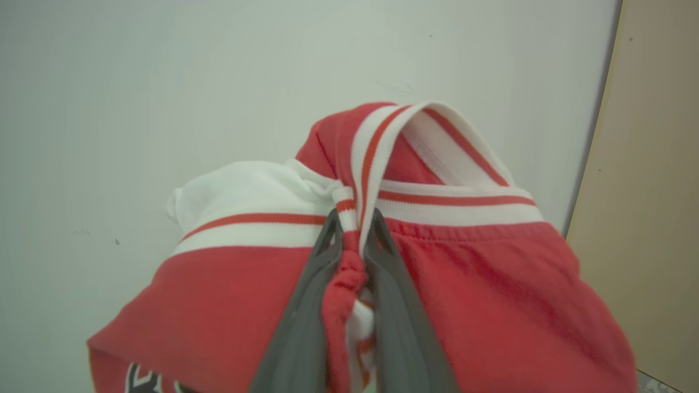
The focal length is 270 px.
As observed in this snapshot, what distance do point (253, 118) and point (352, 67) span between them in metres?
0.16

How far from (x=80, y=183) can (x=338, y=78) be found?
355 mm

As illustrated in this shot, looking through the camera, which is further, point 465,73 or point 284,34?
point 465,73

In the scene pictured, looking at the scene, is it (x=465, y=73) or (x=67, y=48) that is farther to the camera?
(x=465, y=73)

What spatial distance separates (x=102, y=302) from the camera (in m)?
0.34

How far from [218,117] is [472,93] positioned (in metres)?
0.42

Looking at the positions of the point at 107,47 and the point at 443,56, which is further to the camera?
the point at 443,56

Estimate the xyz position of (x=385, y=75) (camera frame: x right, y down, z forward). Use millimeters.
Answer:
(54, -205, 403)

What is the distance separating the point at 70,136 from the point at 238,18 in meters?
0.25

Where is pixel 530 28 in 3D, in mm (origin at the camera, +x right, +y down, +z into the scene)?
(340, -340, 480)

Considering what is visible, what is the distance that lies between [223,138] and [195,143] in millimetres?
37

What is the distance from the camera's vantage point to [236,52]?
1.116ft

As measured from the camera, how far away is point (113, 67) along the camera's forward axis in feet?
0.99

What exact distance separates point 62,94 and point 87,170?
0.290 feet

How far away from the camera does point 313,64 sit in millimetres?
362

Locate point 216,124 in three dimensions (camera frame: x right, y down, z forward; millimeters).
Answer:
(-182, -116, 358)

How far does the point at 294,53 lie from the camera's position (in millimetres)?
353

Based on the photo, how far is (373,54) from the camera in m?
0.39

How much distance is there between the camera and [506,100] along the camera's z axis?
1.647 ft

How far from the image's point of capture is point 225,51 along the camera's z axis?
0.34 m

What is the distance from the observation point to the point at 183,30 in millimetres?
316
